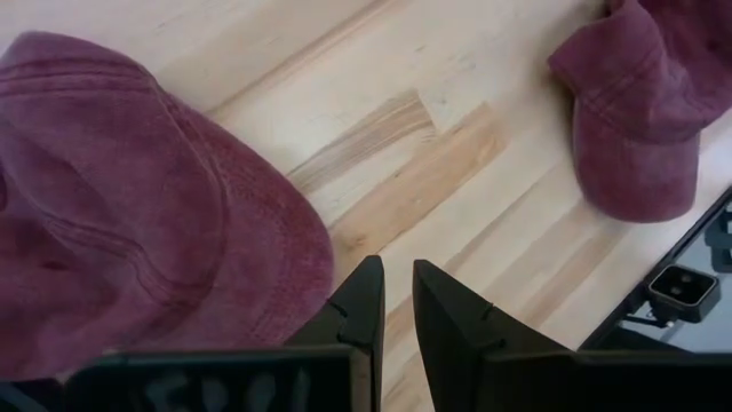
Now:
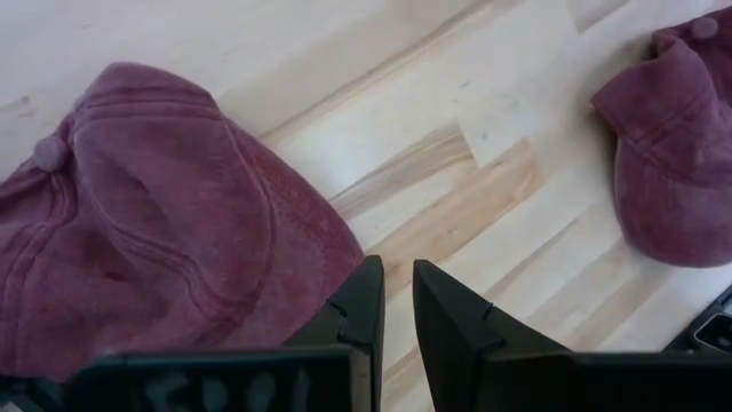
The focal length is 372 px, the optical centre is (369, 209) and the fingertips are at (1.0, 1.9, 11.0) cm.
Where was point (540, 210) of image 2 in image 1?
[502, 174]
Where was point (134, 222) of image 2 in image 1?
[68, 207]
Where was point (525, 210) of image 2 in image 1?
[487, 174]
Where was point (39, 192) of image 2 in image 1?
out of view
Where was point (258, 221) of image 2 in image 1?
[206, 199]
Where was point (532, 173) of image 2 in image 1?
[493, 137]
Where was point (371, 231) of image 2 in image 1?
[332, 205]
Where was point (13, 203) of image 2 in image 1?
out of view
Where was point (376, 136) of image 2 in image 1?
[333, 106]
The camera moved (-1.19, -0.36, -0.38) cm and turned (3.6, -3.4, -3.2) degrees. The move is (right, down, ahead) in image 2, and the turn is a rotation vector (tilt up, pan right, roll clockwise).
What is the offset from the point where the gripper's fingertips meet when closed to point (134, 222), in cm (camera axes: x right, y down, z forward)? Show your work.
Match in image 1: (68, 207)
Lens distortion: small
Without the rotation = (68, 207) rotated by (-3.6, 3.4, 3.2) degrees = (103, 214)
Disparity in x = 103 - 134 = -31 px
Pixels from centre = 103 - 369 = -266 px
Depth = (focal length * move right - pixels from centre * move ahead) / disparity = (372 * (-1.19) - (-266) * (-0.38)) / (-31) = (-442.68 - 101.08) / (-31) = -543.76 / (-31) = 17.5 cm
Right of the camera = (x - centre x) * depth / focal length = (134 - 369) * 17.5 / 372 = -11.1 cm
Down from the camera = (y - centre y) * depth / focal length = (222 - 209) * 17.5 / 372 = 0.6 cm
From the fingertips = (right, down, depth) - fingertips = (-11.1, 0.6, 17.5) - (1.0, 1.9, 11.0) = (-12.1, -1.3, 6.5) cm
Between the fingers? no
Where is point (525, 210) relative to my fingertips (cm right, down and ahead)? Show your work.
Match in image 1: (487, 174)
Lens distortion: small
Without the rotation = (487, 174) rotated by (-3.6, 3.4, 3.2) degrees = (512, 204)
Disparity in x = 512 - 525 = -13 px
Pixels from centre = 512 - 369 = 143 px
Depth = (focal length * move right - pixels from centre * move ahead) / disparity = (372 * (-1.19) - 143 * (-0.38)) / (-13) = (-442.68 - (-54.34)) / (-13) = -388.34 / (-13) = 29.9 cm
Right of the camera = (x - centre x) * depth / focal length = (525 - 369) * 29.9 / 372 = 12.5 cm
Down from the camera = (y - centre y) * depth / focal length = (210 - 209) * 29.9 / 372 = 0.1 cm
From the fingertips = (right, down, depth) - fingertips = (12.5, 0.1, 29.9) - (1.0, 1.9, 11.0) = (11.5, -1.8, 18.9) cm
Between the fingers? no
